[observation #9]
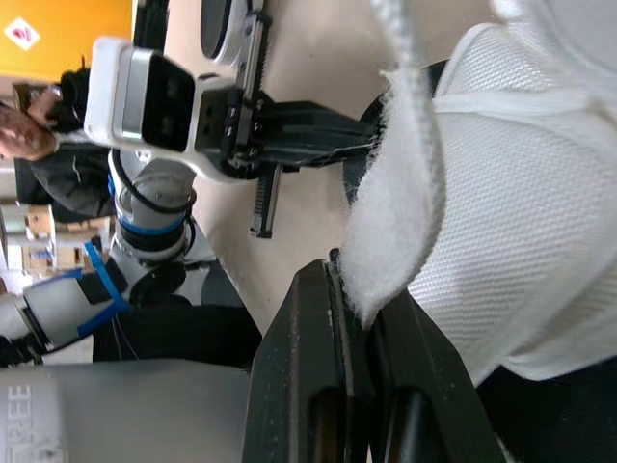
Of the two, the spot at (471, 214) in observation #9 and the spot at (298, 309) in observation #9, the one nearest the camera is the spot at (298, 309) in observation #9.
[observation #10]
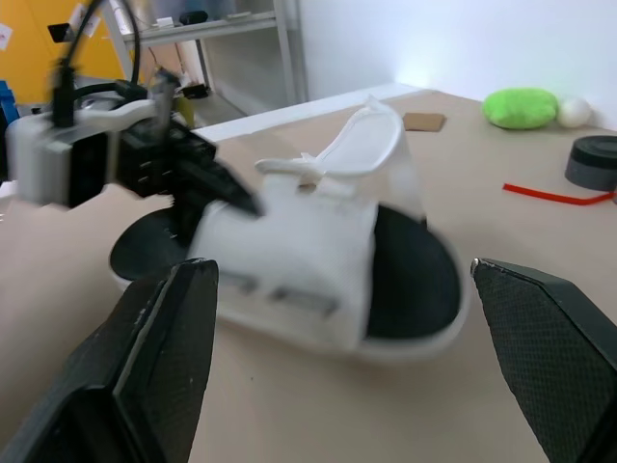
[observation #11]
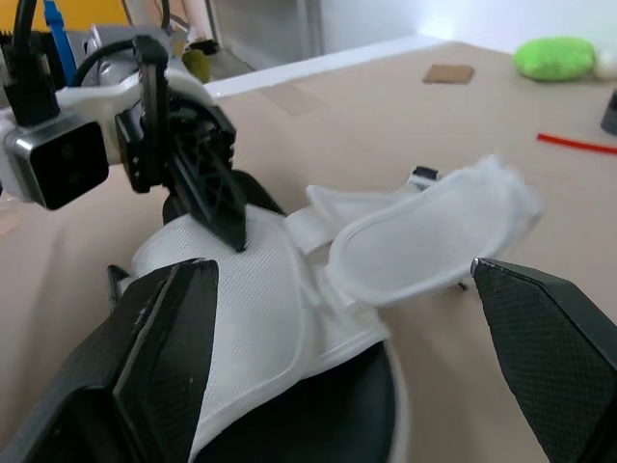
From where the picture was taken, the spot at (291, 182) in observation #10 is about 257 millimetres away.
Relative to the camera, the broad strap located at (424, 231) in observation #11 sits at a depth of 157 millimetres.
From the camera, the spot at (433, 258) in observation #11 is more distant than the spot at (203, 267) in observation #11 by 60 millimetres.
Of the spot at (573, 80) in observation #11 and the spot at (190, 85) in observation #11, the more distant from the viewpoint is the spot at (573, 80) in observation #11.
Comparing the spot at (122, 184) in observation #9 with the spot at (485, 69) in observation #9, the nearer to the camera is the spot at (485, 69) in observation #9.
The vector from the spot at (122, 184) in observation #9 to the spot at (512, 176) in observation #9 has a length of 266 millimetres.
